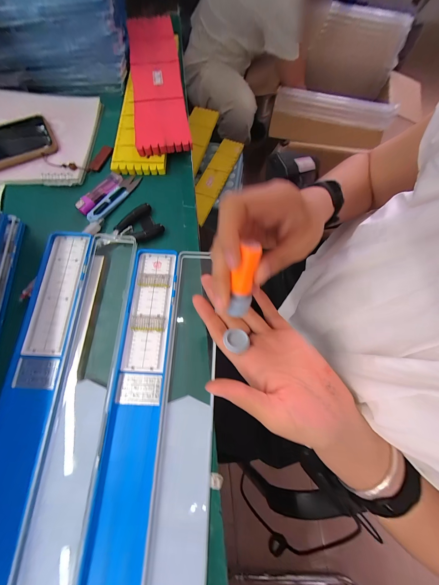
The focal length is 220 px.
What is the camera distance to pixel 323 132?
77.9cm

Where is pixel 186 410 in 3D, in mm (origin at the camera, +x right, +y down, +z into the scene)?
(-35, 127, 232)

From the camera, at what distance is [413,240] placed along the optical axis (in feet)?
0.579

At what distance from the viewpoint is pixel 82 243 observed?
27.6cm

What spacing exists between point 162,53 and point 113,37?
76 millimetres

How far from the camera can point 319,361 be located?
208 mm

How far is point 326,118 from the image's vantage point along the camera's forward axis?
748mm

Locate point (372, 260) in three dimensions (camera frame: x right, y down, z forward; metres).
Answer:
(0.143, -0.030, 0.203)

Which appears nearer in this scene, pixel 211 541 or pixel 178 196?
pixel 211 541

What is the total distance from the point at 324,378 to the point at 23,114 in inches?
22.67

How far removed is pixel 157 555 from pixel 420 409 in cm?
25.3

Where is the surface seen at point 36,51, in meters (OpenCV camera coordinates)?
(-0.292, -0.385, 0.345)

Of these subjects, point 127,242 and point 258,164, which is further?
point 258,164

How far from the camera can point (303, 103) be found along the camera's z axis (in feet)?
2.337

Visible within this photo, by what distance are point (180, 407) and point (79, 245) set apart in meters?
0.233

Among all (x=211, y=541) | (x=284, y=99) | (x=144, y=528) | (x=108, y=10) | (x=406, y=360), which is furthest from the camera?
(x=284, y=99)

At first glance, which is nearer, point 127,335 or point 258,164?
point 127,335

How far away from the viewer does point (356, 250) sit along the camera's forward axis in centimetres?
22.4

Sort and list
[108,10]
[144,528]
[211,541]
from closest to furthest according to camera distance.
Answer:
[211,541]
[144,528]
[108,10]

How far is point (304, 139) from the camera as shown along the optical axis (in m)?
0.799

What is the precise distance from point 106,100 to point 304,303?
1.556 ft

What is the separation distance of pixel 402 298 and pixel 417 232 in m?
0.054

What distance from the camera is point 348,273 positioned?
226 mm
